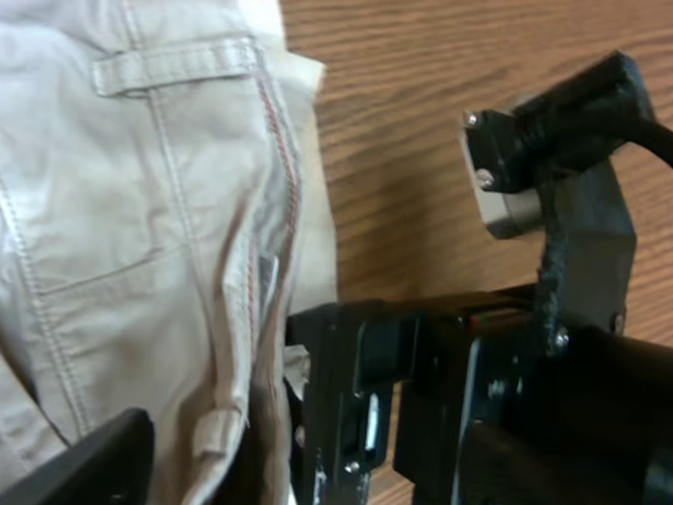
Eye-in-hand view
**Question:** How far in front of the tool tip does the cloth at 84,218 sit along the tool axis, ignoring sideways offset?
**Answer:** Roughly 4.2 inches

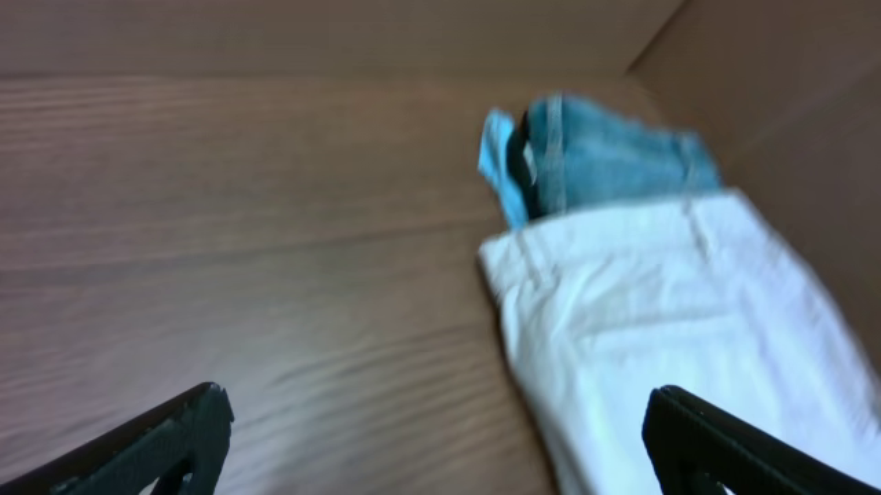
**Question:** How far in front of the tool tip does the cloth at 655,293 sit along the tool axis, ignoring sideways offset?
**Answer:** Roughly 7.9 inches

